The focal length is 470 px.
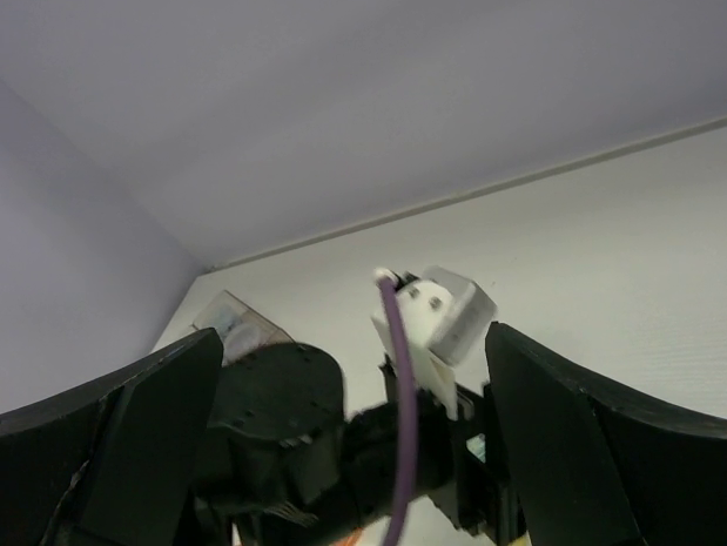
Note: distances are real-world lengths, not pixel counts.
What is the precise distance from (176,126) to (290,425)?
0.741 meters

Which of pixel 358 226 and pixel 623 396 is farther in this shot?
pixel 358 226

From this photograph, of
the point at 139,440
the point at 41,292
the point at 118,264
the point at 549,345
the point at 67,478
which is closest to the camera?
the point at 67,478

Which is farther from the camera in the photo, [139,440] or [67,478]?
[139,440]

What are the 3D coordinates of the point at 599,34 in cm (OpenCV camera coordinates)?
(27.5, -27.8, 53.4)

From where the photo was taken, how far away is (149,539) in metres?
0.100

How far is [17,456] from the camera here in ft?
0.207

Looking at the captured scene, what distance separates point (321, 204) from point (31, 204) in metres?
0.500

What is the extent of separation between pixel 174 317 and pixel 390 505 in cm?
82.6

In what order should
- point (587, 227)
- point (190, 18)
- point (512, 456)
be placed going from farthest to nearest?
1. point (190, 18)
2. point (587, 227)
3. point (512, 456)

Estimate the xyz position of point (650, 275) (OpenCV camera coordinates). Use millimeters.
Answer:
(283, 2, 451)

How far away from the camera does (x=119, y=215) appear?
93.1 centimetres

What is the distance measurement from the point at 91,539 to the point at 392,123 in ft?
2.203

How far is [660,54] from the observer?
533 mm

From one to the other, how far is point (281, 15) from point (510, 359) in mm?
622

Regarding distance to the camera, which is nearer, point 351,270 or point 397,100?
point 397,100

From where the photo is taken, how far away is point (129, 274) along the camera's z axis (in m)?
0.926

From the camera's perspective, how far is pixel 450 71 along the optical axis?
2.000ft

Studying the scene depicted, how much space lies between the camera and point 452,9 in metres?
0.553

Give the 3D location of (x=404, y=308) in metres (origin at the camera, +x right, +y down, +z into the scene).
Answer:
(0.021, 0.018, 0.241)

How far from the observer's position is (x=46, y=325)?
784 millimetres

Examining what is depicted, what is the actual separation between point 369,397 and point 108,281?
0.621 meters

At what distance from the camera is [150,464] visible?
10.0 cm
